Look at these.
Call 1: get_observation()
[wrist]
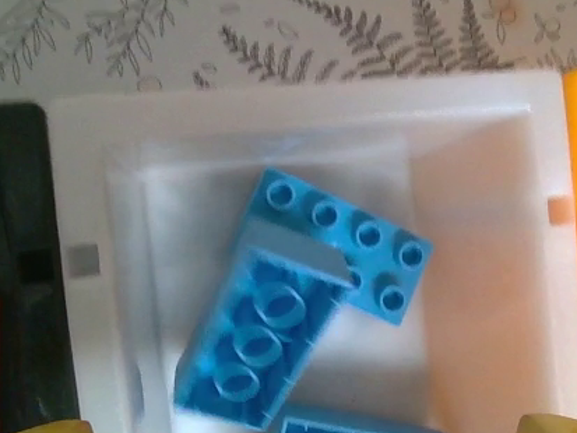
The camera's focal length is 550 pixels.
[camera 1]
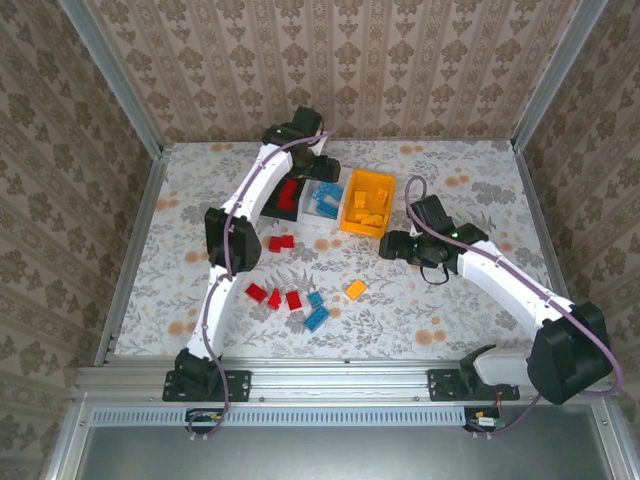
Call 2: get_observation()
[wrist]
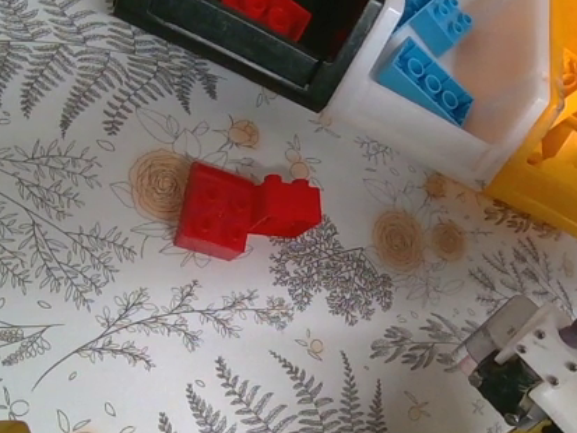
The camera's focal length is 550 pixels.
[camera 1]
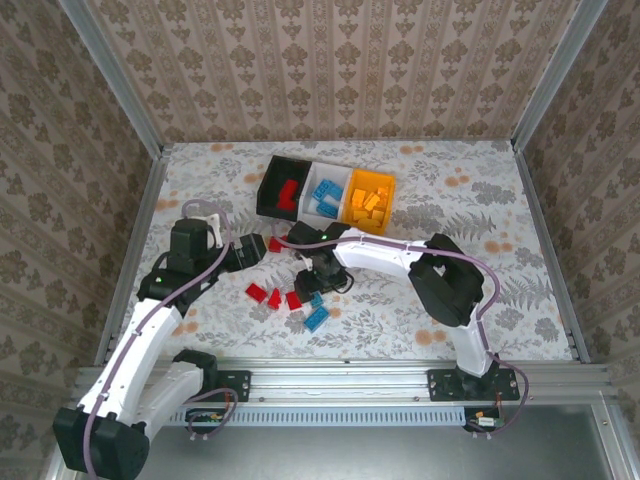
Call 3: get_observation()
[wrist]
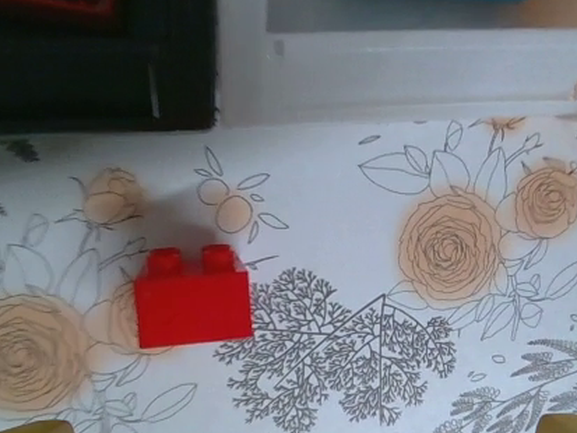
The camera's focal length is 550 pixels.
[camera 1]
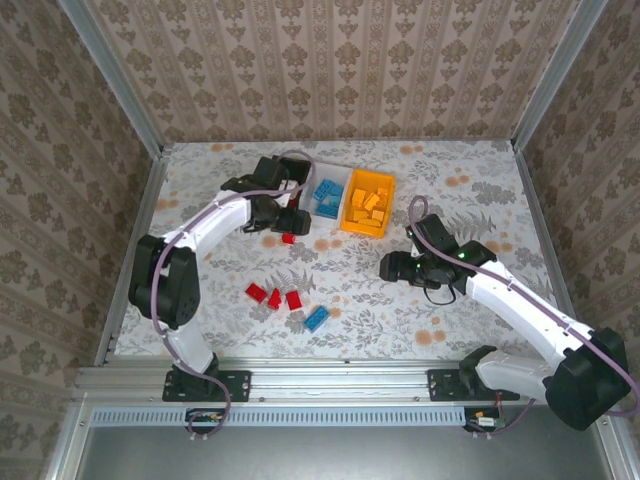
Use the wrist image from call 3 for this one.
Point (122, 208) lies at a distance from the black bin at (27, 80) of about 5 centimeters.
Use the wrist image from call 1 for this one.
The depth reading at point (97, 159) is 12 centimeters.
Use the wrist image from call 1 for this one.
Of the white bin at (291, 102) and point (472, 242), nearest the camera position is the white bin at (291, 102).
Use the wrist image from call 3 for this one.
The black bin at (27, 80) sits 13 centimeters from the camera.
